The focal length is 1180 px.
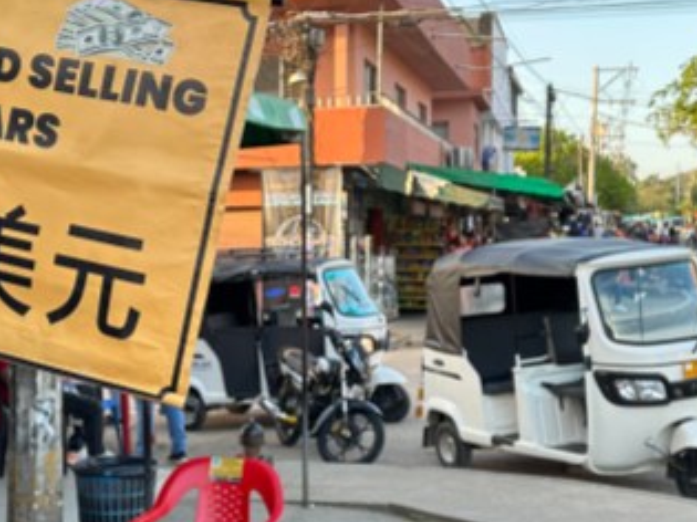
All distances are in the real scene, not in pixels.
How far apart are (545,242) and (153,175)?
24.7ft

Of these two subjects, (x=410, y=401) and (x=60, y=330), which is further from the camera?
(x=410, y=401)

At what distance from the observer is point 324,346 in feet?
40.4

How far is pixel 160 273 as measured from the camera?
3092 millimetres

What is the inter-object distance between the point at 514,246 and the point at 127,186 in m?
7.63

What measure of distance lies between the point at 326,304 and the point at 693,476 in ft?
16.6

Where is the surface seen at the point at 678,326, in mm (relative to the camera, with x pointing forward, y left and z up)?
(9363, -2471, -504)

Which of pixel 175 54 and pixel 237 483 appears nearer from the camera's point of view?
pixel 175 54

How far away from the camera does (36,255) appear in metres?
3.13

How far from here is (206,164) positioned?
124 inches

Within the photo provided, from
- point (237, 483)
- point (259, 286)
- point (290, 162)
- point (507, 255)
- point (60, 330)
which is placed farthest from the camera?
point (290, 162)

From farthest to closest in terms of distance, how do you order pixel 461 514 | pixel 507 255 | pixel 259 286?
pixel 259 286, pixel 507 255, pixel 461 514

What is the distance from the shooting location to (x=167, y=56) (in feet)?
10.8

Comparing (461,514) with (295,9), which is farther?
(295,9)

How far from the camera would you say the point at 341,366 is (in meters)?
11.4

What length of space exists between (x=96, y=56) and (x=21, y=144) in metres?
0.34

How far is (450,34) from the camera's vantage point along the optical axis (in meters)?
32.2

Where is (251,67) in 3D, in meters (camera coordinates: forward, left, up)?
(3.23, 0.27, 0.53)

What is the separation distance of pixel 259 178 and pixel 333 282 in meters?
9.31

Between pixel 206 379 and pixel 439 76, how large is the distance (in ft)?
75.9

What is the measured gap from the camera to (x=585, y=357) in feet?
30.7

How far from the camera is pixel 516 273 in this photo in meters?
10.0

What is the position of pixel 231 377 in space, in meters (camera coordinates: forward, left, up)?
(12.77, 1.28, -1.26)
